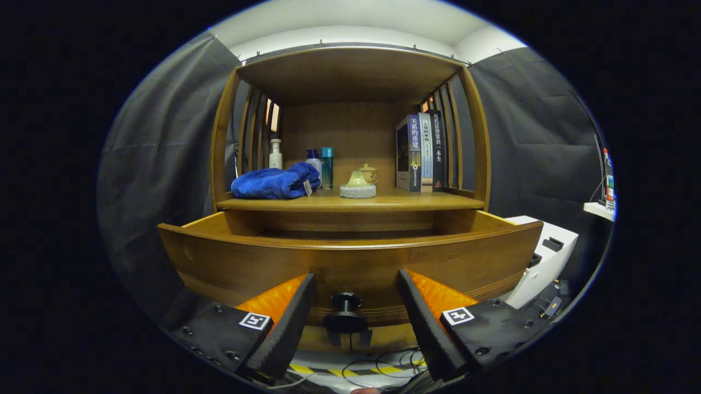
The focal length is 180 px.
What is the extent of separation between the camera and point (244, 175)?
0.363m

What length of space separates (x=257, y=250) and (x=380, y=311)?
141mm

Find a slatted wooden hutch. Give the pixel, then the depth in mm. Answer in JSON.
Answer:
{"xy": [351, 74], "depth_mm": 385}

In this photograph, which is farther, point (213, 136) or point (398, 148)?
point (398, 148)

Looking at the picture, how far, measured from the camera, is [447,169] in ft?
1.488

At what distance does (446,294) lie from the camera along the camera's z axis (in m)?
0.093

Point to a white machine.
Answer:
(548, 256)

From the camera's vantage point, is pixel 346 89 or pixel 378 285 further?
pixel 346 89

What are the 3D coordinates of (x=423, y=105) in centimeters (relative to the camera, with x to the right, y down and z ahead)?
(27.1, -44.4, 56.7)

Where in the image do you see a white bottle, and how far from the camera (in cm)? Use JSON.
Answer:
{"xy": [275, 155], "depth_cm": 53.0}

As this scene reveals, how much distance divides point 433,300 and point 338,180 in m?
0.607

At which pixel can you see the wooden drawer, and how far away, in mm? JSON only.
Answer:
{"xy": [351, 256], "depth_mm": 145}

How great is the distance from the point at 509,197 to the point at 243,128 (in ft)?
5.569

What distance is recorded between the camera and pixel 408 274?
0.443 feet

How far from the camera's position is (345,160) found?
0.646 metres

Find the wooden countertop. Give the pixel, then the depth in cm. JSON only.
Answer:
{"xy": [438, 203], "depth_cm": 31.4}

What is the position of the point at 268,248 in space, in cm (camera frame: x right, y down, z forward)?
(-7.8, 4.6, 14.4)

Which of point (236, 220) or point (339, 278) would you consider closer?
point (339, 278)

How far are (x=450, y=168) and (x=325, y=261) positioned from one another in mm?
449

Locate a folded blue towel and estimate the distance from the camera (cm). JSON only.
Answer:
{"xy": [274, 182], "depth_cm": 32.8}

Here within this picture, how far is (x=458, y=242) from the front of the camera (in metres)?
0.147

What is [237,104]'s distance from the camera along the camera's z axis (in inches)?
34.83

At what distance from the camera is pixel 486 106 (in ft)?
3.109
